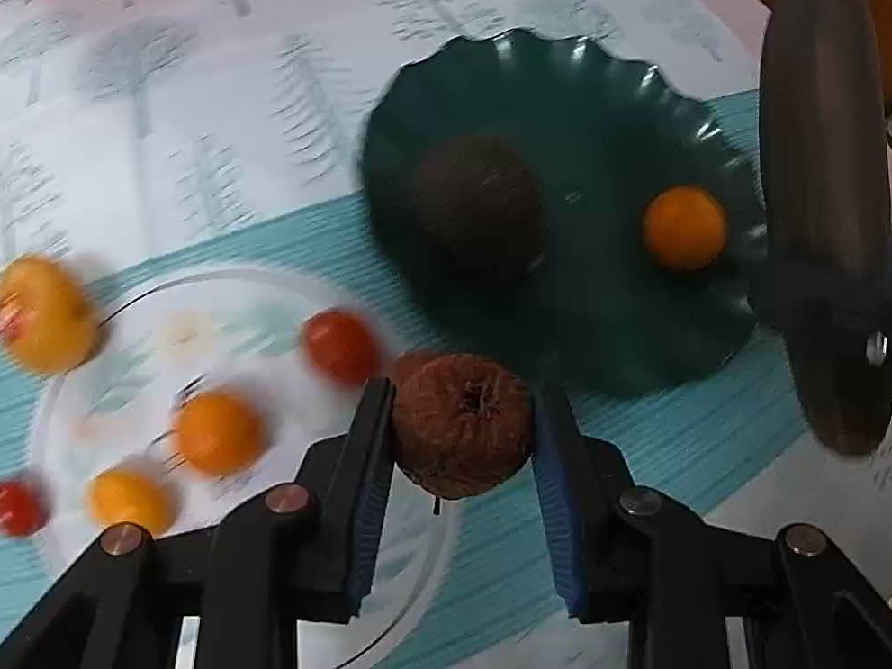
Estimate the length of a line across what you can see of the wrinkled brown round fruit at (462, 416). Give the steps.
True size ≈ 3.0 cm
Edges: (459, 353), (468, 497)
Apparent size = sqrt((468 - 459)^2 + (497 - 353)^2) = 144 px
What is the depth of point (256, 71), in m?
0.33
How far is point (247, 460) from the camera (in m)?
0.20
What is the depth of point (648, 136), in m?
0.33
